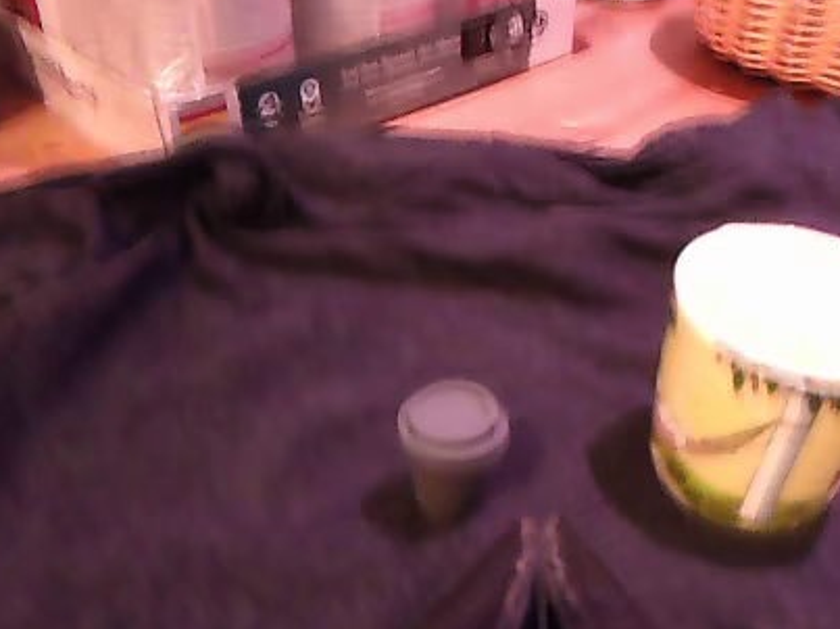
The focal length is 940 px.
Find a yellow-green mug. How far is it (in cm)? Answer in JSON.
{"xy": [791, 378], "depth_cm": 27.9}
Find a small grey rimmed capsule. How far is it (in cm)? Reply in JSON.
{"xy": [455, 442], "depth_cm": 29.9}
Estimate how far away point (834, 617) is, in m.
0.301
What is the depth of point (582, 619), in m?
0.097
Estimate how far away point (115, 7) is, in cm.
44.9
